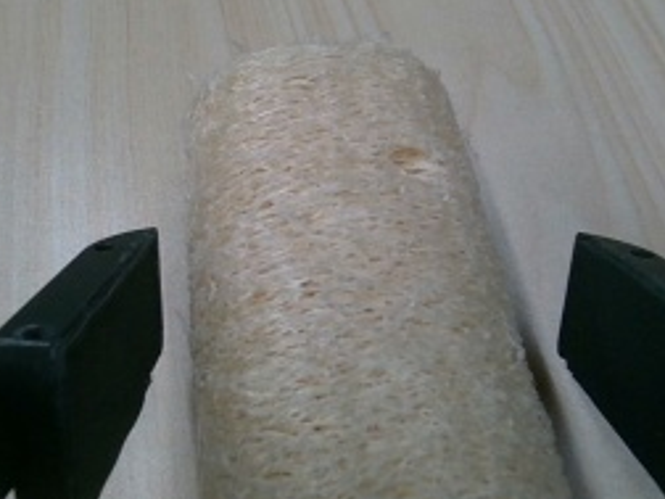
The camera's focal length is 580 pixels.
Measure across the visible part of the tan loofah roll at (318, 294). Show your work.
Actual size ≈ 4.4 cm
Edges: (194, 299), (503, 289)
Size in pixels = √((503 − 194)² + (299 − 289)²) = 309 px
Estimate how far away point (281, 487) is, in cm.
6.5
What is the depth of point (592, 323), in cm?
8.5
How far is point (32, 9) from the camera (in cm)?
15.9
